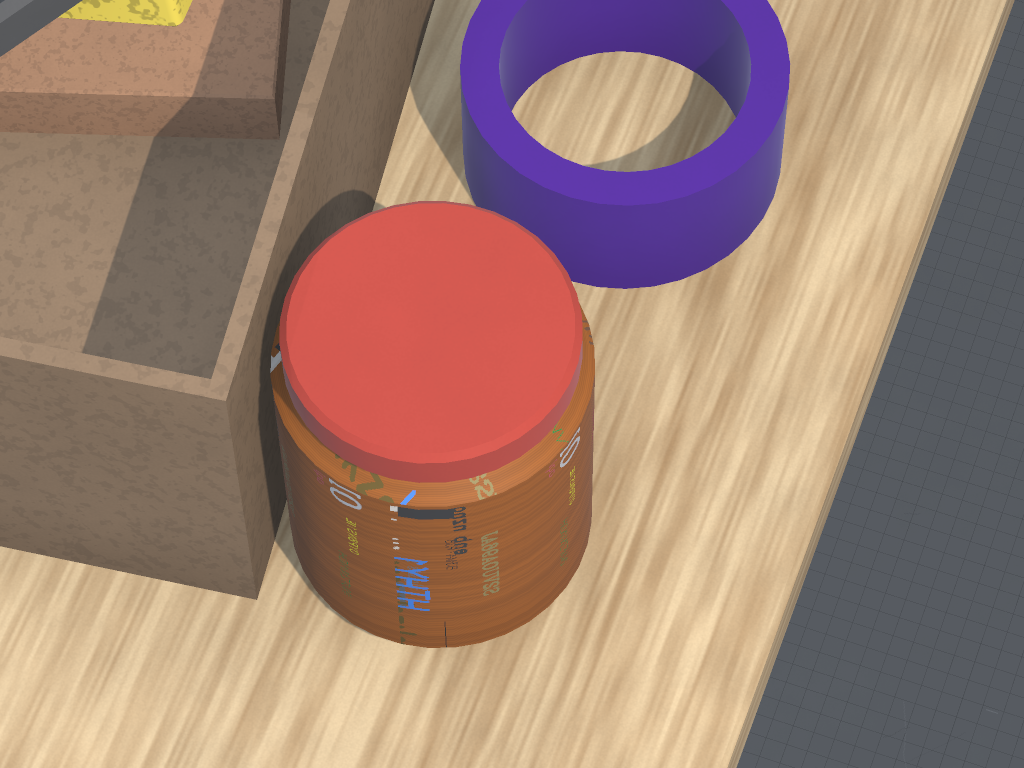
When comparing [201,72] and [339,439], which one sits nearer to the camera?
[339,439]

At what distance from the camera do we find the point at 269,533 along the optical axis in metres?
1.074

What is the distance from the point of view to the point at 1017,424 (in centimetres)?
206.1

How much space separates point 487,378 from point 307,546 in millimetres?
99

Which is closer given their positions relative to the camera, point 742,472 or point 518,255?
point 518,255

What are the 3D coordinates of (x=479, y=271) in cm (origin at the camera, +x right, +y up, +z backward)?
(-0.9, 3.0, -99.6)

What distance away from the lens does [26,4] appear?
3.374ft

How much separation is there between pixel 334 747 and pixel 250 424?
10.4 cm

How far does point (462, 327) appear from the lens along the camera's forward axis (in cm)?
98.7

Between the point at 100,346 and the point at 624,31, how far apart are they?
194mm

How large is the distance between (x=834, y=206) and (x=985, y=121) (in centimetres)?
104.0

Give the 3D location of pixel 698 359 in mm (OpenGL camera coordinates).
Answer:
(56, 7, -1114)

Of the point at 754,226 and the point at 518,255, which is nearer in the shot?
the point at 518,255

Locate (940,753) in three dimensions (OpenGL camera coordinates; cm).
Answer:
(22.9, -19.7, -196.4)

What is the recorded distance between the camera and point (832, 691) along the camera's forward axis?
1982 mm

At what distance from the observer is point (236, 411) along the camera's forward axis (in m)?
0.988

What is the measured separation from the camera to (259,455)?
1.034 metres

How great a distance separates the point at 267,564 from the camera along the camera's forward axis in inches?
42.56

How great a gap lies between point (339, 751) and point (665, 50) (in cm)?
25.8

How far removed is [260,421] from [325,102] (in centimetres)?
9.1

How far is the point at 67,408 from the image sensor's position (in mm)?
996
